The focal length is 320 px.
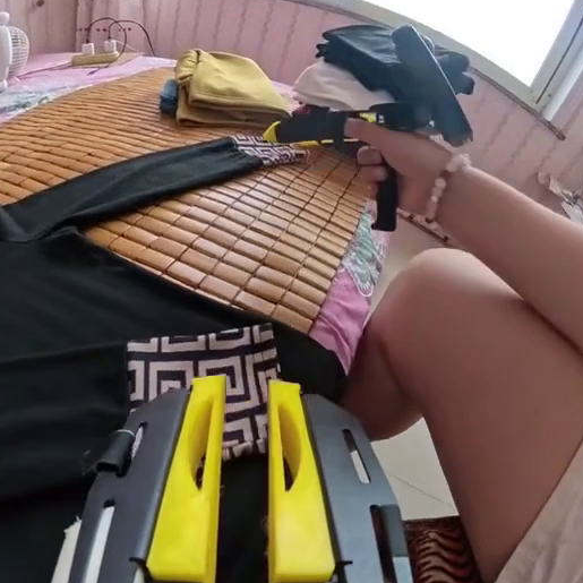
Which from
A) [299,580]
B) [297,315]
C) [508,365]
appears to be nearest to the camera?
[299,580]

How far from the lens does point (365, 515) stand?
0.063 meters

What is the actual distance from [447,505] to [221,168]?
3.940 feet

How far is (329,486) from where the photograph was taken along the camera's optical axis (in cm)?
7.1

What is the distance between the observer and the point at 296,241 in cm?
49.1

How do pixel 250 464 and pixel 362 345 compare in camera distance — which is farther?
pixel 362 345

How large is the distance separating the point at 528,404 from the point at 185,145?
72.6cm

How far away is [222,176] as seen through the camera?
1.833 ft

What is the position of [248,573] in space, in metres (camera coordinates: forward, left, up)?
(0.185, 0.028, -0.221)

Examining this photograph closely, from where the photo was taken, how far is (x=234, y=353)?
0.318 metres

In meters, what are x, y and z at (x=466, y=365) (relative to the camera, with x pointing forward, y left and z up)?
(0.322, -0.196, -0.070)

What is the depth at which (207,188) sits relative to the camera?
53.6 centimetres

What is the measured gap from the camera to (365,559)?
0.051 metres

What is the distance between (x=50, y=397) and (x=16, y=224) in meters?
0.320

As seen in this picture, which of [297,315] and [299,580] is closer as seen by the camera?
[299,580]

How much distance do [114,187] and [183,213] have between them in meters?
0.129

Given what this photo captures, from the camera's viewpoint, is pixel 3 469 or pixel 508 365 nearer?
pixel 3 469

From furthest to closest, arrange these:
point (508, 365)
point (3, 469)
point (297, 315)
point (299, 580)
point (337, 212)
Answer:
point (337, 212) > point (297, 315) > point (508, 365) > point (3, 469) > point (299, 580)

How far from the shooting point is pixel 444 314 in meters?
0.364

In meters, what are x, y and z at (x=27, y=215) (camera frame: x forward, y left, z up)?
(0.396, 0.400, 0.148)

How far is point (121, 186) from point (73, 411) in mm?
379

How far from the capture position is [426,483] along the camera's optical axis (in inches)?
36.74

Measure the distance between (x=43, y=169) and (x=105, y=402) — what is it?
0.533 metres
